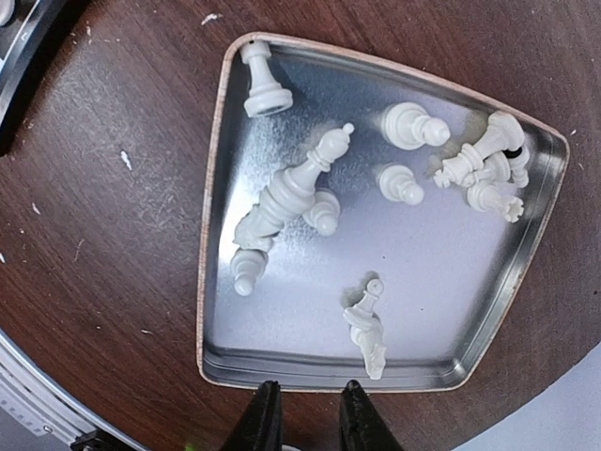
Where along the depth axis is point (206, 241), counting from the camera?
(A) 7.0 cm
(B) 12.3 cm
B
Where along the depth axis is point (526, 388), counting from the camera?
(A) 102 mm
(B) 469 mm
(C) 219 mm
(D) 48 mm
C
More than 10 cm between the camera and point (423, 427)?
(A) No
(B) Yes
B
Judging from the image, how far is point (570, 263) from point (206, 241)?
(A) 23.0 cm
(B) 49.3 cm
A
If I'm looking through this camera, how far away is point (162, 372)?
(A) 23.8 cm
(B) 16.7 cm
B
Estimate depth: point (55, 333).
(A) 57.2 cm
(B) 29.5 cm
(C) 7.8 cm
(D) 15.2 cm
D
